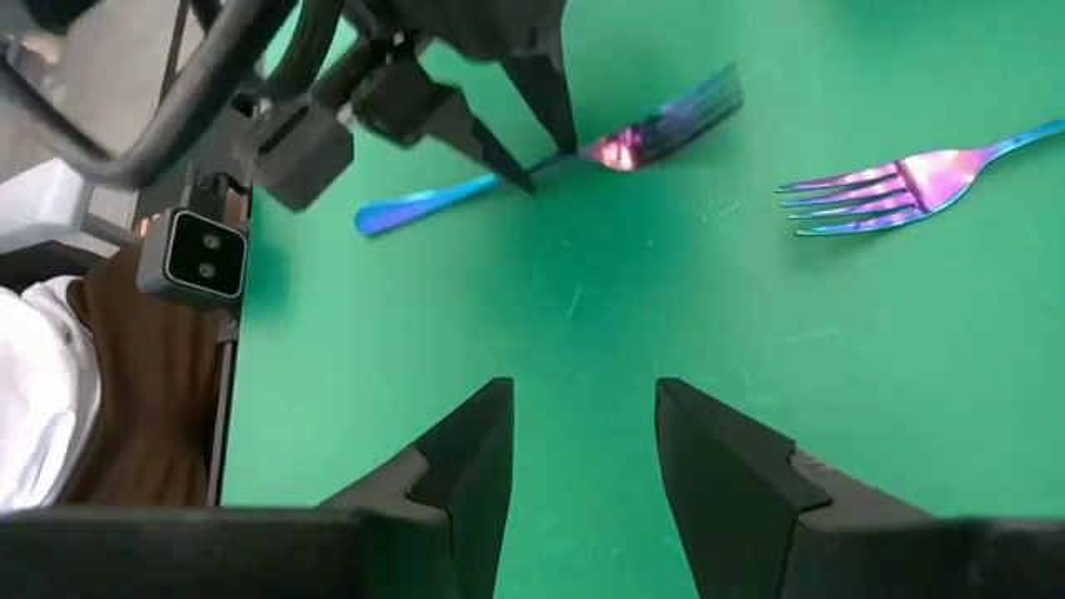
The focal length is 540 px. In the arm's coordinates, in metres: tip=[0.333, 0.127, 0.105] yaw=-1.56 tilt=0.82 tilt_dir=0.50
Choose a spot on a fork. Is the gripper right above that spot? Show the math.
Fork: pixel (892, 193)
Spot straight below the gripper: (693, 437)
Gap right in the picture ≈ 0.078 m
Gap up in the picture ≈ 0.082 m
Picture right, in the arm's axes = (cos(yaw), sin(yaw)) = (cos(-1.56), sin(-1.56)) = (0.011, -1.000)
Picture up, in the arm's axes = (-sin(yaw), cos(yaw)) = (1.000, 0.011)
Move = gap right × picture right + gap up × picture up = 0.078 × (0.011, -1.000) + 0.082 × (1.000, 0.011) = (0.083, -0.077) m
Target = tip + move = (0.333, 0.127) + (0.083, -0.077) = (0.416, 0.050) m
Distance to move = √(0.083² + (-0.077)²) = 0.113 m
Lined up (within 0.02 m)? 0.113 ≥ 0.02, so no
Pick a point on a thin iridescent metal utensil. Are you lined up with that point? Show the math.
Thin iridescent metal utensil: pixel (653, 138)
Spot straight below the gripper: (693, 437)
Gap right in the picture ≈ -0.005 m
Gap up in the picture ≈ 0.128 m
Picture right, in the arm's axes = (cos(yaw), sin(yaw)) = (cos(-1.56), sin(-1.56)) = (0.011, -1.000)
Picture up, in the arm's axes = (-sin(yaw), cos(yaw)) = (1.000, 0.011)
Move = gap right × picture right + gap up × picture up = -0.005 × (0.011, -1.000) + 0.128 × (1.000, 0.011) = (0.128, 0.006) m
Target = tip + move = (0.333, 0.127) + (0.128, 0.006) = (0.461, 0.133) m
Distance to move = √(0.128² + 0.006²) = 0.128 m
Lined up (within 0.02 m)? 0.128 ≥ 0.02, so no
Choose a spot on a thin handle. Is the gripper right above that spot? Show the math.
Thin handle: pixel (1034, 133)
Spot straight below the gripper: (693, 437)
Gap right in the picture ≈ 0.120 m
Gap up in the picture ≈ 0.094 m
Picture right, in the arm's axes = (cos(yaw), sin(yaw)) = (cos(-1.56), sin(-1.56)) = (0.011, -1.000)
Picture up, in the arm's axes = (-sin(yaw), cos(yaw)) = (1.000, 0.011)
Move = gap right × picture right + gap up × picture up = 0.120 × (0.011, -1.000) + 0.094 × (1.000, 0.011) = (0.095, -0.119) m
Target = tip + move = (0.333, 0.127) + (0.095, -0.119) = (0.428, 0.008) m
Distance to move = √(0.095² + (-0.119)²) = 0.152 m
Lined up (within 0.02 m)? 0.152 ≥ 0.02, so no
